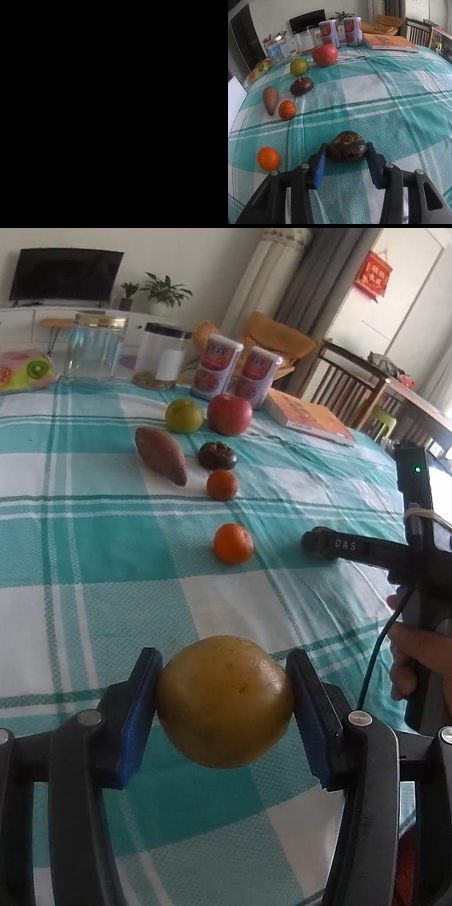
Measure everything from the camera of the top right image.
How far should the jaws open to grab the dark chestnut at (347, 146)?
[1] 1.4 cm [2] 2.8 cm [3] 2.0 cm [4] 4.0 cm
4
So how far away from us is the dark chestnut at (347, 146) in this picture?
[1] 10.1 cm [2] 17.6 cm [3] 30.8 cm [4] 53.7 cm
1
